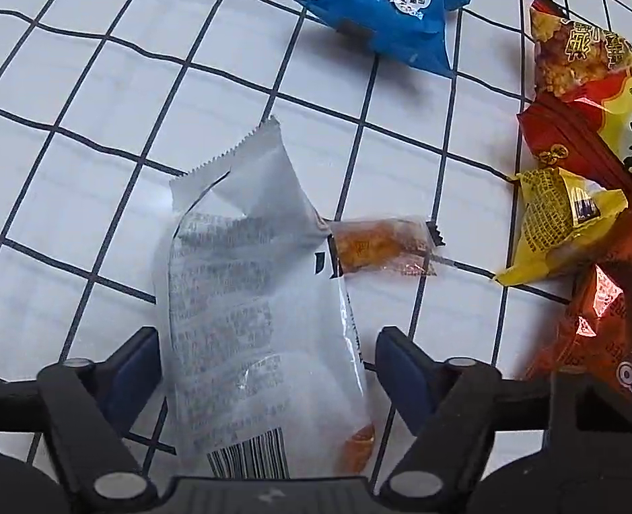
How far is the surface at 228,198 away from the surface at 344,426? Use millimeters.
67 mm
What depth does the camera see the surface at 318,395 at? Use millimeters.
128 mm
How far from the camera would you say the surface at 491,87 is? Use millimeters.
224 mm
